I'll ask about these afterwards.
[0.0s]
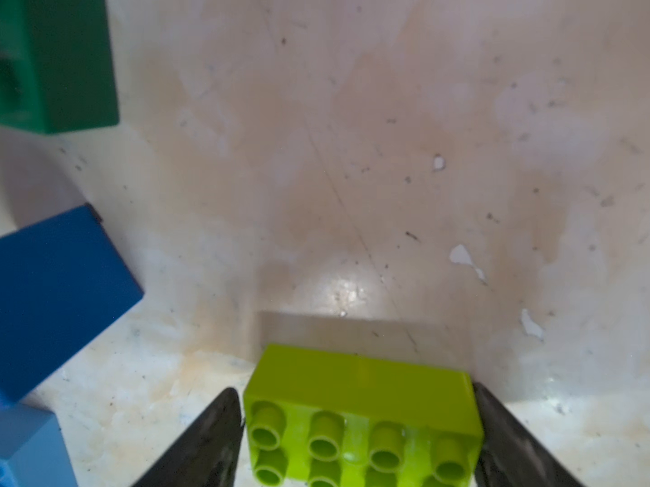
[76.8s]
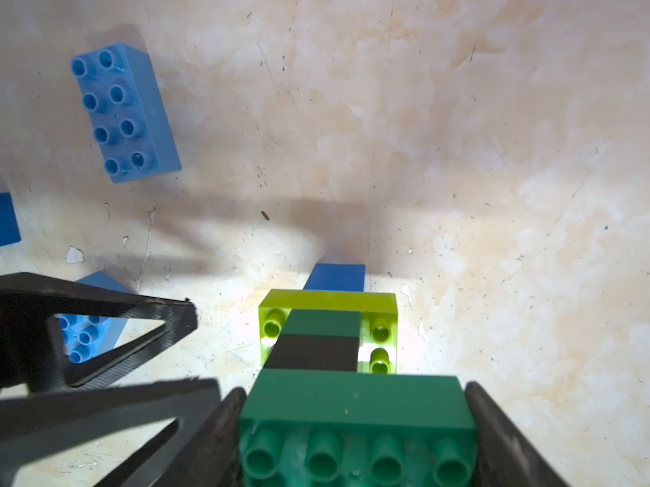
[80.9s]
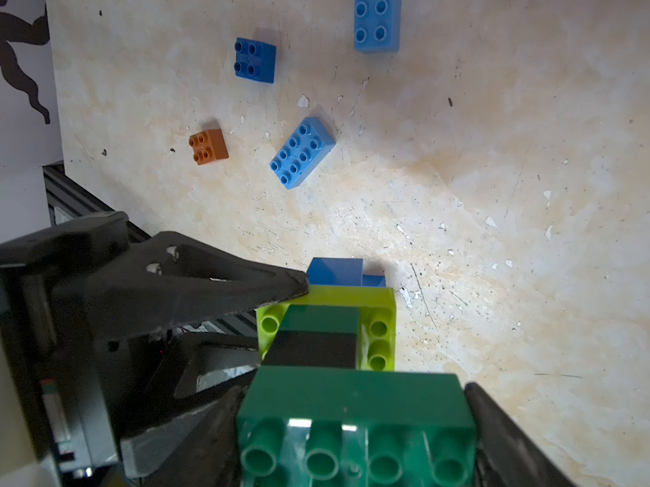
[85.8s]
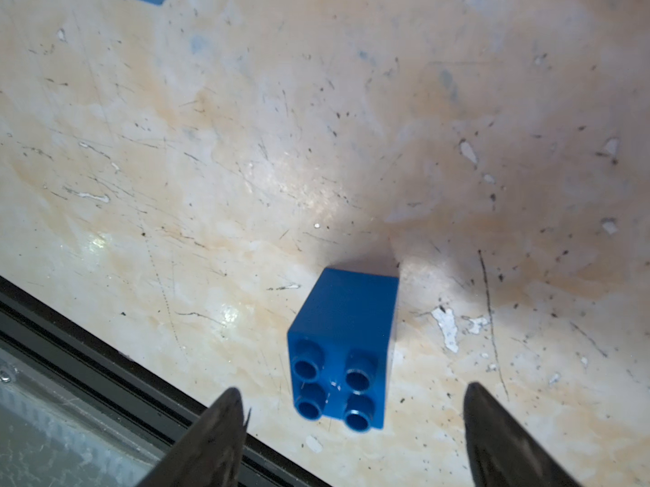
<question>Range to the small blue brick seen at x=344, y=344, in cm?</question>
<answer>9.2 centimetres</answer>
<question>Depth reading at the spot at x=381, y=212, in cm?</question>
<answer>11.2 centimetres</answer>
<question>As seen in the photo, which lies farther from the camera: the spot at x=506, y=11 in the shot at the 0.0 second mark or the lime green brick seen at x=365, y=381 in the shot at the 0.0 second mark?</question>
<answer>The lime green brick seen at x=365, y=381 in the shot at the 0.0 second mark</answer>
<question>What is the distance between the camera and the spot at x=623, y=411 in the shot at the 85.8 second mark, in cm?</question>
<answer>11.2 centimetres</answer>
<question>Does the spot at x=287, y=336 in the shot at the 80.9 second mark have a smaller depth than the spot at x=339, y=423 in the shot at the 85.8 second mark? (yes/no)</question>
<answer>Yes</answer>
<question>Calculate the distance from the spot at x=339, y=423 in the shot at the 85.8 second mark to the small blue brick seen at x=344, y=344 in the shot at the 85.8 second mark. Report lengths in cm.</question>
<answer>9.6 centimetres</answer>
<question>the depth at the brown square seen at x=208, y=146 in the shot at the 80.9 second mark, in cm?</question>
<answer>34.8 centimetres</answer>
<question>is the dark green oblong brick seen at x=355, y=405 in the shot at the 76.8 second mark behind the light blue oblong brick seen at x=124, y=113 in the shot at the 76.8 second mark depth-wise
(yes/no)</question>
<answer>No</answer>
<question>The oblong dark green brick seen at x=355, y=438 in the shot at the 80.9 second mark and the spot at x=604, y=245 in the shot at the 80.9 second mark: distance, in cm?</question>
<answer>23.3 centimetres</answer>
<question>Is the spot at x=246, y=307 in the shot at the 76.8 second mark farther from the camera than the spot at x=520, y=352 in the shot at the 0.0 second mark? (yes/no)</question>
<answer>Yes</answer>
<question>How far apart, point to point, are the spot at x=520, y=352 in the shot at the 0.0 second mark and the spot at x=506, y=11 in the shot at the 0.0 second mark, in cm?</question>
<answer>8.1 centimetres</answer>
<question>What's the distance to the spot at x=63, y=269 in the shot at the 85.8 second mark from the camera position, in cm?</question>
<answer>18.7 centimetres</answer>
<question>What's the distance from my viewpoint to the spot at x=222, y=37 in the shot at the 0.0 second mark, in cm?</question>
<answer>7.1 centimetres</answer>
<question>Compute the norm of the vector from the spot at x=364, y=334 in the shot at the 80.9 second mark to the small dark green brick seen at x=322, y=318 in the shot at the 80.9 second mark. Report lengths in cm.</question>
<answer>2.3 centimetres</answer>
